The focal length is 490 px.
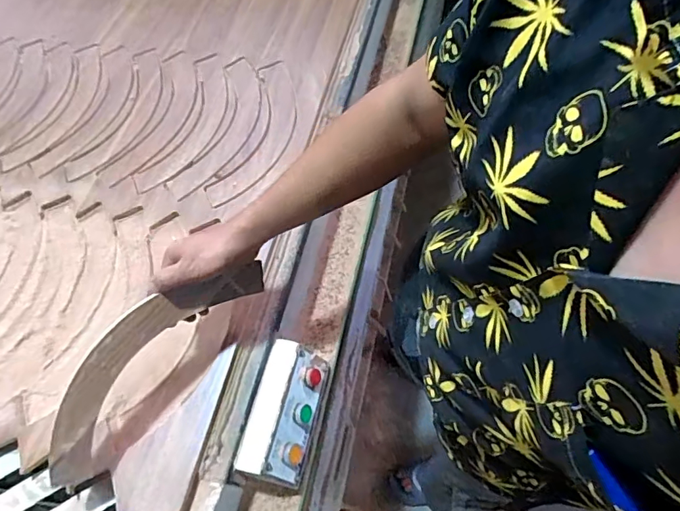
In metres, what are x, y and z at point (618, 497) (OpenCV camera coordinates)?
(0.165, 0.143, 0.288)

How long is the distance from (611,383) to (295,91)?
81.5 cm

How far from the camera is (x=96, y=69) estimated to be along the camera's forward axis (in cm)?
102.7

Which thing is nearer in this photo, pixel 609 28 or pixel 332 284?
pixel 609 28

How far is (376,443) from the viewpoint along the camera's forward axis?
1439 mm

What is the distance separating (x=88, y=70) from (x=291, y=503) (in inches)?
37.08

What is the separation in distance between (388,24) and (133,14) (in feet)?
1.961

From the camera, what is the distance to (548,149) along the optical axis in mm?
257

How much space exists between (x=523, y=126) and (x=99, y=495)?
0.674 meters

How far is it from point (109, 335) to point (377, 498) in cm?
105.6

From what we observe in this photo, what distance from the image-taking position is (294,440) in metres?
0.677

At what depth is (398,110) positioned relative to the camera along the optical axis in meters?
0.508

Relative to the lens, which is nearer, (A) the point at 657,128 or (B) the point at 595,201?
(A) the point at 657,128

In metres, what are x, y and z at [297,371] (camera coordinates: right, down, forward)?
(-0.062, 0.170, 0.709)

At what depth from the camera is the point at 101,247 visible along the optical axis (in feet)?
2.637

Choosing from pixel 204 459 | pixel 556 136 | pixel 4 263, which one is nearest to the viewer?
pixel 556 136

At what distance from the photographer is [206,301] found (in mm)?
621

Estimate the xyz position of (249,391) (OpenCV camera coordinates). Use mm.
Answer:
(-127, 191, 682)

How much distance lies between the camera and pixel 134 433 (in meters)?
0.643

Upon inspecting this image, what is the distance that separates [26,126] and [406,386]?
3.908 feet

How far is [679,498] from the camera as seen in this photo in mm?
240

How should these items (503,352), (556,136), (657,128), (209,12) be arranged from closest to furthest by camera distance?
(657,128) → (556,136) → (503,352) → (209,12)
